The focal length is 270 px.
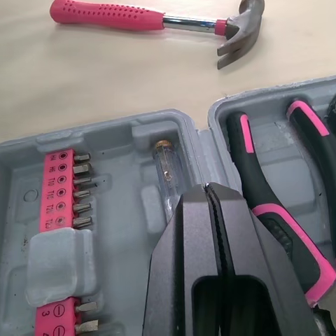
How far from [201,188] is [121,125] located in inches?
3.30

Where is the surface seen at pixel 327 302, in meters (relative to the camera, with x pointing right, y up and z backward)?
(0.063, -0.053, -0.105)

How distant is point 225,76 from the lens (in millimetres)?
201

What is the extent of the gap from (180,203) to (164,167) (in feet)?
0.243

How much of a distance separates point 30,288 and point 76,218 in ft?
0.114

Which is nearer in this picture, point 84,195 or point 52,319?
point 52,319

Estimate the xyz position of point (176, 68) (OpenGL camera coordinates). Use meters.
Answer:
(0.007, 0.077, -0.212)

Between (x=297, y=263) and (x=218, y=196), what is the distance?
0.060 meters

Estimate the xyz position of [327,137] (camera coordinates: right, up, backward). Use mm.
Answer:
(83, 16, -139)

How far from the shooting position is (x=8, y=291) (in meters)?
0.131

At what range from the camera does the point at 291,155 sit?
0.492 feet

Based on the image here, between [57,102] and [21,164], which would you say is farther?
[57,102]

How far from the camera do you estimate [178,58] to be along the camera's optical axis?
0.218 m

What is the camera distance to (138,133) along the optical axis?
15.6 centimetres

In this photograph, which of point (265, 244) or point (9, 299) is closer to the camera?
point (265, 244)

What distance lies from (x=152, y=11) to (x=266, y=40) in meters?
0.099

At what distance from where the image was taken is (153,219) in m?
0.138

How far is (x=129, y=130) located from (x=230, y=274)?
0.117 meters

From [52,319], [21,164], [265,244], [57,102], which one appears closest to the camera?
[265,244]

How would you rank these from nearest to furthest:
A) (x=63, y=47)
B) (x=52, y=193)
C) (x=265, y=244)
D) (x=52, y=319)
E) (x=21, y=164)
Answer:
1. (x=265, y=244)
2. (x=52, y=319)
3. (x=52, y=193)
4. (x=21, y=164)
5. (x=63, y=47)

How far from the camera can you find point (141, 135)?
0.156 metres

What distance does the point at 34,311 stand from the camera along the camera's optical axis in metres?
0.124

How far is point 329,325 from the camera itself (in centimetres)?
10.3
